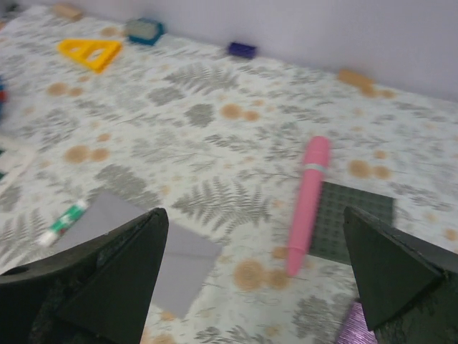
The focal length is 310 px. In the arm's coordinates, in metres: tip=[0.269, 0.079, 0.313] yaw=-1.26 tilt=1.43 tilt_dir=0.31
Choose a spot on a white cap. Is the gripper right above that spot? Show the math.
White cap: at (47, 239)
Spot straight below the gripper: (253, 312)
Error right in the image: about -0.303 m
Error up in the image: about 0.093 m
Image right, in the arm's axes = (cos(yaw), sin(yaw)) = (cos(-1.26), sin(-1.26)) = (0.306, -0.952)
Image up, in the arm's axes = (-sin(yaw), cos(yaw)) = (0.952, 0.306)
Move = error right * image right + error up * image up = -0.303 * (0.306, -0.952) + 0.093 * (0.952, 0.306) = (-0.004, 0.317) m
New position = tip + move = (0.269, 0.079) + (-0.004, 0.317) = (0.265, 0.396) m
Distance to move = sqrt((-0.004)^2 + 0.317^2) = 0.317 m
Lined up (within 0.02 m)? 0.317 >= 0.02, so no
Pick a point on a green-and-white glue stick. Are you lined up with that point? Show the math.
Green-and-white glue stick: at (73, 214)
Spot straight below the gripper: (253, 312)
Error right in the image: about -0.276 m
Error up in the image: about 0.133 m
Image right, in the arm's axes = (cos(yaw), sin(yaw)) = (cos(-1.26), sin(-1.26)) = (0.306, -0.952)
Image up, in the arm's axes = (-sin(yaw), cos(yaw)) = (0.952, 0.306)
Move = error right * image right + error up * image up = -0.276 * (0.306, -0.952) + 0.133 * (0.952, 0.306) = (0.042, 0.303) m
New position = tip + move = (0.269, 0.079) + (0.042, 0.303) = (0.311, 0.382) m
Distance to move = sqrt(0.042^2 + 0.303^2) = 0.306 m
Lined up (within 0.02 m)? 0.306 >= 0.02, so no
